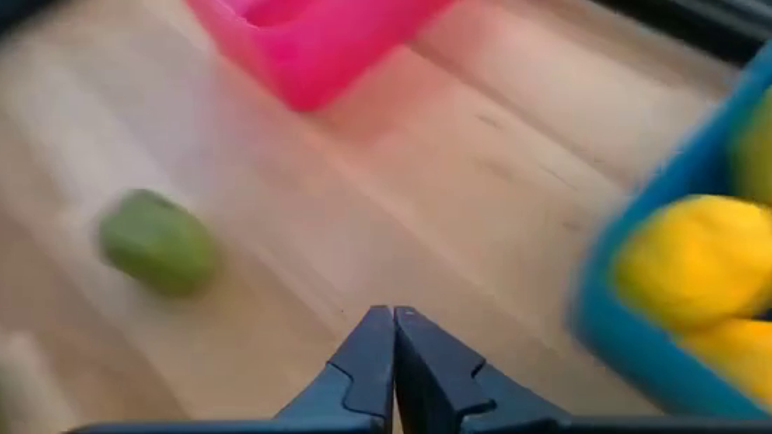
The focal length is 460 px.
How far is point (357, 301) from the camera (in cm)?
21.5
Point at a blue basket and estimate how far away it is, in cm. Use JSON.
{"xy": [635, 346], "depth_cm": 15.0}
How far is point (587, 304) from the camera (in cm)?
15.9
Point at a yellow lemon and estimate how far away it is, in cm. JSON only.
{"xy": [704, 261], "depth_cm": 15.6}
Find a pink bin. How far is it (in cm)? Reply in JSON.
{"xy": [306, 38], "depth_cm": 21.6}
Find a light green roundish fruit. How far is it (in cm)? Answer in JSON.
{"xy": [156, 241], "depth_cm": 20.2}
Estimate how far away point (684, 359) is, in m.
0.130
